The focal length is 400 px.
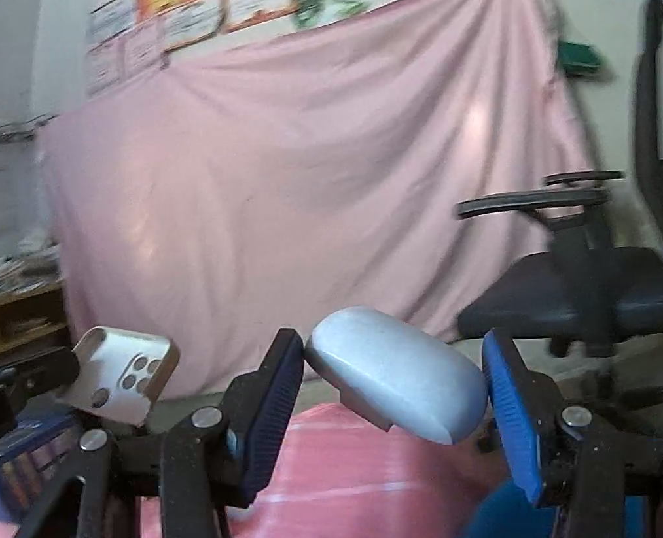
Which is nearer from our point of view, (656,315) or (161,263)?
(656,315)

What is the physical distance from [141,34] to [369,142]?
3.322ft

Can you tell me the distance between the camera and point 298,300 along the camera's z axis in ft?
4.040

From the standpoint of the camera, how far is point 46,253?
1270mm

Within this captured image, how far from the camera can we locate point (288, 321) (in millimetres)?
1246

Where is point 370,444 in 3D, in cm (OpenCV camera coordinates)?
(3.2, 16.4, 34.9)

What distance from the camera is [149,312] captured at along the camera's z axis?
1.301 meters

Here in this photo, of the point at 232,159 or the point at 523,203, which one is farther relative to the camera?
the point at 232,159

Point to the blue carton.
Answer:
(28, 463)

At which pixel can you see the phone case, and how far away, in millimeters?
[124, 375], 172 millimeters

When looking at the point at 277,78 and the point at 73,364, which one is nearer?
the point at 73,364

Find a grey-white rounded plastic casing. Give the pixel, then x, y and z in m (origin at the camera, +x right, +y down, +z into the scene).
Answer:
(395, 378), at (0.016, 0.029, 0.102)

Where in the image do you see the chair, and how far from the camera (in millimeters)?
(591, 280), 475 millimeters

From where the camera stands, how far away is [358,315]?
0.388 feet

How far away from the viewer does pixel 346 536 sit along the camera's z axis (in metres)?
0.237

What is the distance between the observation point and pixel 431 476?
11.73 inches

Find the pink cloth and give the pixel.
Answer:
(343, 508)

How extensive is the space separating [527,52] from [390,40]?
0.423 meters

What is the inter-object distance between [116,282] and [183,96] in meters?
0.680

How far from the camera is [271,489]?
316 mm

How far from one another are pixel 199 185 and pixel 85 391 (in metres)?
1.150

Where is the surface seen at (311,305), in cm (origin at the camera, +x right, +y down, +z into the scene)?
(-6.1, 11.2, 122.7)
